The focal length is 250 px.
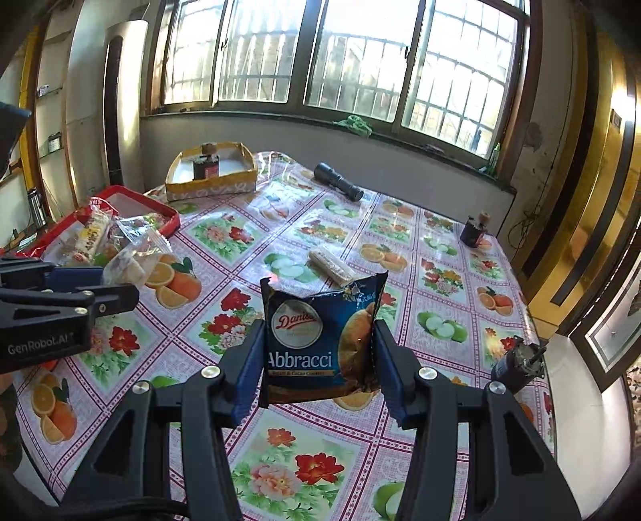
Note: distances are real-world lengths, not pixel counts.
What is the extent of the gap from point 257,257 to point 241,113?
1335 mm

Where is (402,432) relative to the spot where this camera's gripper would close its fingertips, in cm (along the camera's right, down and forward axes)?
(8.4, 13.2, 6.7)

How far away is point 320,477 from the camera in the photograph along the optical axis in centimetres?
15.6

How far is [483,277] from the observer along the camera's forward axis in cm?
44.4

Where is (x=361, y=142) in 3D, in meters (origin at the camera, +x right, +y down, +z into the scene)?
(0.231, -0.642, 1.177)

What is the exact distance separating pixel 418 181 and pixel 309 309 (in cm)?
129.7

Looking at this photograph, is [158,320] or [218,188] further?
[218,188]

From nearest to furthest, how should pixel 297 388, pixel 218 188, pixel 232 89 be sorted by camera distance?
pixel 297 388 < pixel 218 188 < pixel 232 89

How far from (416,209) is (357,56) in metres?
1.183

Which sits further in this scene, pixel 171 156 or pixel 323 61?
pixel 171 156

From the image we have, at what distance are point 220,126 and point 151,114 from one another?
0.817 m

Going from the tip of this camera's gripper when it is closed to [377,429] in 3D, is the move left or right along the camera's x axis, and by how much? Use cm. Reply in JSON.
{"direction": "right", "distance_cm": 5.8}

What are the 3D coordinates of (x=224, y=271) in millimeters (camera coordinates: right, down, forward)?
(-131, 9, 330)

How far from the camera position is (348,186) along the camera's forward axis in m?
0.612

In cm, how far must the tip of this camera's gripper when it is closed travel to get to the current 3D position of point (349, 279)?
21.8

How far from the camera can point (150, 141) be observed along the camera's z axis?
1.519 m

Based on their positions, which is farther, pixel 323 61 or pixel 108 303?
pixel 323 61

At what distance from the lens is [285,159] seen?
2.212ft

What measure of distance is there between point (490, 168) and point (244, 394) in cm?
151.3

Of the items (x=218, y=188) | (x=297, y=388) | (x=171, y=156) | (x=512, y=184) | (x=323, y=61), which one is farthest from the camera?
(x=171, y=156)

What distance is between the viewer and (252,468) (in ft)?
0.502

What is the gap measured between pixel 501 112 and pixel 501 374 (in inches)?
57.44

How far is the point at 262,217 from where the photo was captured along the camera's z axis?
437 mm

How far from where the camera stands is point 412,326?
1.026 ft

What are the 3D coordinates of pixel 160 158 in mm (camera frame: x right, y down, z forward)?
(-1294, -875, 1595)

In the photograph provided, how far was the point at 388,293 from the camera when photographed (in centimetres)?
36.1

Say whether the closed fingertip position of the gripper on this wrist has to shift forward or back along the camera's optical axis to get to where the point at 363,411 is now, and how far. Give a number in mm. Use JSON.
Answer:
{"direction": "forward", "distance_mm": 84}
